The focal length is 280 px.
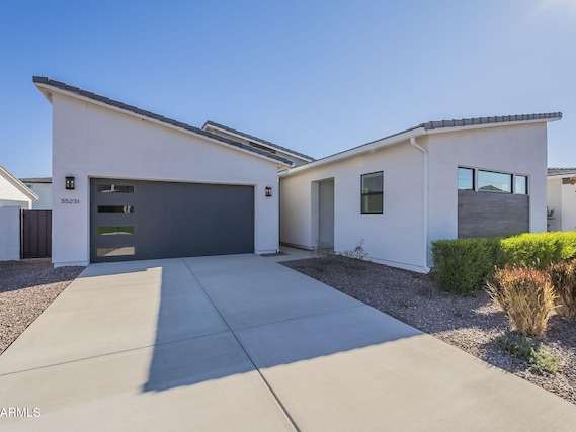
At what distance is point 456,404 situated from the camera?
2276 millimetres

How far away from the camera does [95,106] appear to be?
812 cm

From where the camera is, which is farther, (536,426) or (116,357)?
(116,357)

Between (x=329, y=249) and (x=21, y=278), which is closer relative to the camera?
(x=21, y=278)

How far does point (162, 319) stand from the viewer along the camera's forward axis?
410 cm

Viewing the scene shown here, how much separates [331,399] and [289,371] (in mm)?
535

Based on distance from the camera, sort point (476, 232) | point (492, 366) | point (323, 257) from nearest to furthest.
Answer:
point (492, 366) → point (476, 232) → point (323, 257)

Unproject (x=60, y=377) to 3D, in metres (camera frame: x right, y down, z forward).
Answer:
(-2.17, 1.55, 2.67)

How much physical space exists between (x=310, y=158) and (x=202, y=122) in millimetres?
6526

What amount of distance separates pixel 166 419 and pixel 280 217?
11.9 metres

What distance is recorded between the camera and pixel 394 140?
291 inches

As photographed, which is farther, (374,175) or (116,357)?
(374,175)

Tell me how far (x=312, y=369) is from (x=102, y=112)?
9.10m

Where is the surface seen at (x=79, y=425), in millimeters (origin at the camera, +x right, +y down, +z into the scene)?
(-1530, 1539, 2053)

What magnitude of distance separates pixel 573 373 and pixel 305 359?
269cm

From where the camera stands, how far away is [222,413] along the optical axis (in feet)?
7.09

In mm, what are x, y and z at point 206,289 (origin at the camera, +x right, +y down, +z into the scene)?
(-1660, 1500, 5641)

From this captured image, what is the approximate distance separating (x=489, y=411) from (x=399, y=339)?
1311mm

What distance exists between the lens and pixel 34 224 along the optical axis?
31.1 feet

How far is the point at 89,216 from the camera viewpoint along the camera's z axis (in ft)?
27.0

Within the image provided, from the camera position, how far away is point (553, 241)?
730cm

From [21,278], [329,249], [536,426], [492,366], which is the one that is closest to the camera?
[536,426]

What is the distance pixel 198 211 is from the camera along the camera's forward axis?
31.3 feet
